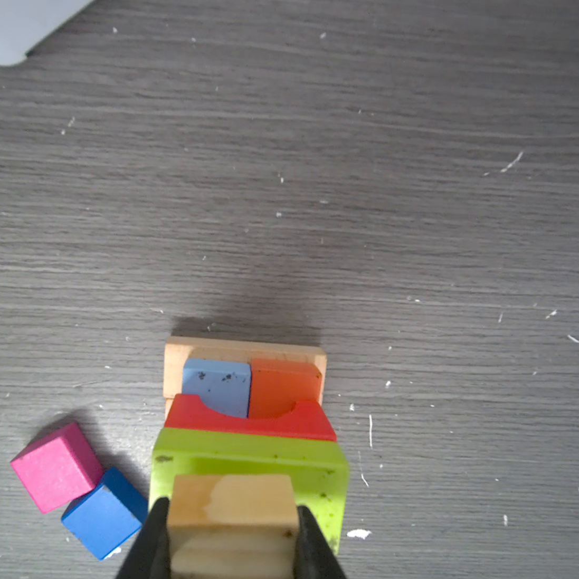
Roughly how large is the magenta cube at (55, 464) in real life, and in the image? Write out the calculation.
Physical span ≈ 3.2 cm
Opposite edges: (41, 439), (74, 498)
Span in pixels = √((74 − 41)² + (498 − 439)²) = 68 px
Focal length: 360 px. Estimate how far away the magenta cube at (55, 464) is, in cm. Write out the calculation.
Depth = focal length × physical span / span in pixels = 360 × 3.2 / 68 = 16.9 cm
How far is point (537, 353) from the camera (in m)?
0.176
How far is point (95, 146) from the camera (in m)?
0.156
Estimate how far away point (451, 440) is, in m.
0.185
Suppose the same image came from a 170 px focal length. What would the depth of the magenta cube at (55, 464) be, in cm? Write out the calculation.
Depth = focal length × physical span / span in pixels = 170 × 3.2 / 68 = 8.0 cm
